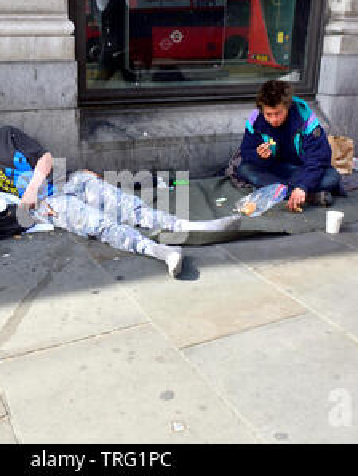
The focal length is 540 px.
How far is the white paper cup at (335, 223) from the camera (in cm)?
418.8
